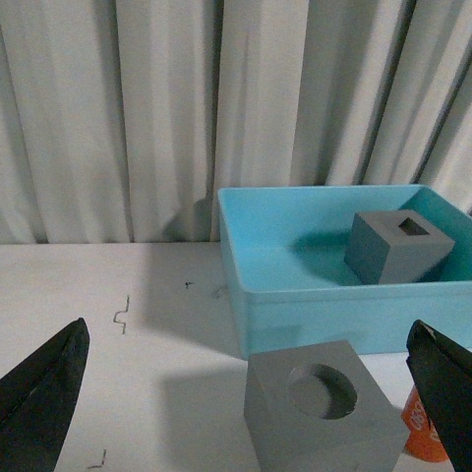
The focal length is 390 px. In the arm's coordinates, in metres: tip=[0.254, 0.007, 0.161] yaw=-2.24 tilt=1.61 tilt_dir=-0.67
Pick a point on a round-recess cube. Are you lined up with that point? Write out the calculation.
Round-recess cube: at (323, 413)
Spot straight below the gripper: below the image
Error right in the image ≈ 0.086 m
Error up in the image ≈ 0.117 m
Image right, in the arm's axes = (cos(yaw), sin(yaw)) = (cos(-2.24), sin(-2.24)) = (-0.620, -0.784)
Image up, in the arm's axes = (-sin(yaw), cos(yaw)) = (0.784, -0.620)
Move = error right × image right + error up × image up = 0.086 × (-0.620, -0.784) + 0.117 × (0.784, -0.620) = (0.038, -0.140) m
Goal = tip + move = (0.254, 0.007) + (0.038, -0.140) = (0.292, -0.133) m
Distance to move = √(0.038² + (-0.140)²) = 0.145 m
Lined up (within 0.02 m)? 0.145 ≥ 0.02, so no
